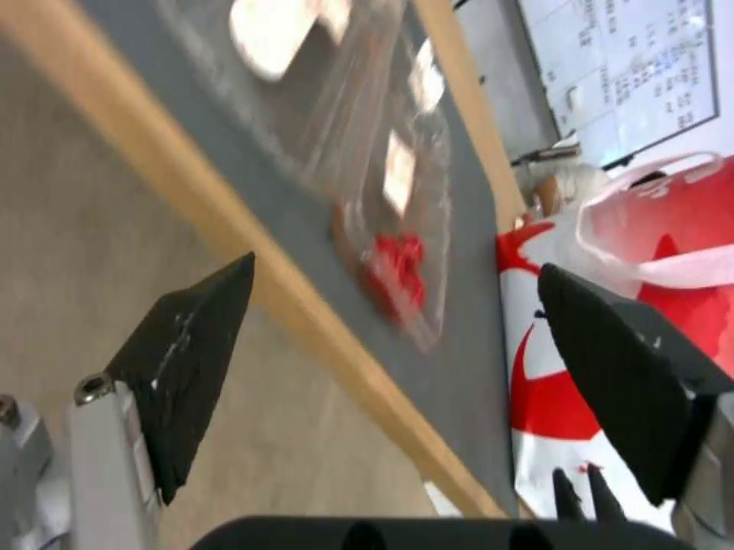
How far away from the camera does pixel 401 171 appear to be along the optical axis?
0.972 ft

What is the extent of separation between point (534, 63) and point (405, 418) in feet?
10.52

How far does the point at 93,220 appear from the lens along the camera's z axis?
80.4 centimetres

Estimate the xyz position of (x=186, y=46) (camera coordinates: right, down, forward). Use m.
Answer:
(-0.077, -0.074, 0.159)

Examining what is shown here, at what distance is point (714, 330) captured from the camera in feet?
1.01

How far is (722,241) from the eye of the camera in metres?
0.32

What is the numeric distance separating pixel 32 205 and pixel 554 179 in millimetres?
2250

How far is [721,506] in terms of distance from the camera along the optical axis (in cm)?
6.8

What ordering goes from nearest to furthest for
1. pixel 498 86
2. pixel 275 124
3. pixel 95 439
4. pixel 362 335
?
pixel 95 439 < pixel 275 124 < pixel 362 335 < pixel 498 86

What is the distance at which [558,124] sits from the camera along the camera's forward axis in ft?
10.22

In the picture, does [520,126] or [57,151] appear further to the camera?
[520,126]

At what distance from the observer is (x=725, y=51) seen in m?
2.45

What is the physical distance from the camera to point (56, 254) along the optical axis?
0.73m

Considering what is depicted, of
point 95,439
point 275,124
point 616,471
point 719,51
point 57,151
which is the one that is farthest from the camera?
point 719,51

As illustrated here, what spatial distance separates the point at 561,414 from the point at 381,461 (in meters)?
1.21

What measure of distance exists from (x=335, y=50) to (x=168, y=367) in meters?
0.23

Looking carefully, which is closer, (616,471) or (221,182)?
(221,182)

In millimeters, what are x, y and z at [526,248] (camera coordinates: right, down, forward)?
(221, -27, 505)

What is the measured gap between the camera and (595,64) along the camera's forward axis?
109.68 inches

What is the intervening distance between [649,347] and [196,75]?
175 mm

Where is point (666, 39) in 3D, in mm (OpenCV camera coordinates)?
(2079, -1218, 2522)

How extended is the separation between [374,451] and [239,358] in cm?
67.2

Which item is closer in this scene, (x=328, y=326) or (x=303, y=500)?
(x=328, y=326)
